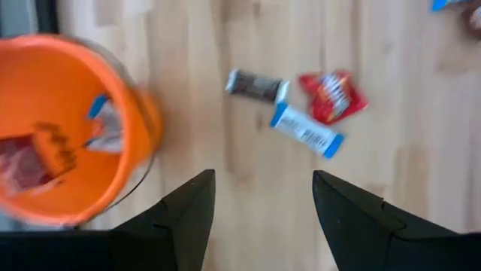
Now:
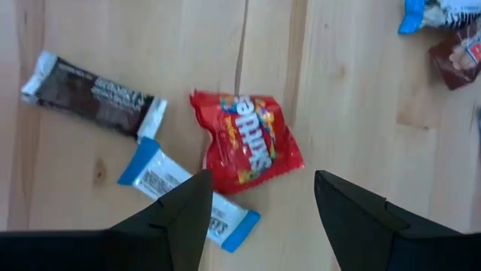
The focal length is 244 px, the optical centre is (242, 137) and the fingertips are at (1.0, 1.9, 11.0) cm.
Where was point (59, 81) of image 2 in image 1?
[239, 82]
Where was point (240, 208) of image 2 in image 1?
[331, 132]
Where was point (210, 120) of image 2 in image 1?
[310, 89]
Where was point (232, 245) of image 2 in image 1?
[329, 153]
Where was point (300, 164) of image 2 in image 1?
[363, 107]
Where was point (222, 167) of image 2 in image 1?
[319, 112]
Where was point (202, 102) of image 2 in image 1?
[305, 81]
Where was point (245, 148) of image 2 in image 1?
[330, 101]
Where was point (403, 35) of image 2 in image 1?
[435, 12]
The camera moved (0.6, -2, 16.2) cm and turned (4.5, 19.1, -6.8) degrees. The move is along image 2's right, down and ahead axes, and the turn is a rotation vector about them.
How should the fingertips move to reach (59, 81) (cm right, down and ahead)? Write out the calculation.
In image 1: (239, 82)
Lens distortion: small
Corrected for the turn = (239, 82) rotated by (-4.5, -19.1, 6.8) degrees = (161, 94)
Shift in x = 161 − 59 = 102 px
Pixels from centre = 161 − 242 = -81 px
Depth = (focal length × move right − pixels from centre × move ahead) / shift = (244 × 0.6 − (-81) × 16.2) / 102 = (146.4 − (-1312.2)) / 102 = 1458.6 / 102 = 14.3 cm
Right of the camera ≈ -10.9 cm
Down from the camera ≈ -3.3 cm
From the fingertips = (right, down, depth) − fingertips = (-10.9, -3.3, 14.3) − (1.0, 1.9, 11.0) = (-11.9, -5.2, 3.3) cm
If I closed now, would that point be between the fingertips? no
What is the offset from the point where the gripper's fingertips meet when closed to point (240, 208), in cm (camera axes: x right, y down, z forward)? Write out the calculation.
In image 1: (331, 132)
Lens distortion: small
Corrected for the turn = (331, 132) rotated by (-4.5, -19.1, 6.8) degrees = (245, 156)
Shift in y = 156 − 208 = -52 px
Pixels from centre = 156 − 137 = 19 px
Depth = (focal length × move down − pixels from centre × move ahead) / shift = (244 × (-2) − 19 × 16.2) / (-52) = (-488 − 307.8) / (-52) = -795.8 / (-52) = 15.3 cm
Right of the camera = (x − centre x) × depth / focal length = (240 − 242) × 15.3 / 244 = -0.1 cm
Down from the camera = (y − centre y) × depth / focal length = (208 − 137) × 15.3 / 244 = 4.5 cm
From the fingertips = (right, down, depth) − fingertips = (-0.1, 4.5, 15.3) − (1.0, 1.9, 11.0) = (-1.1, 2.6, 4.3) cm
If I closed now, would that point be between the fingertips? no
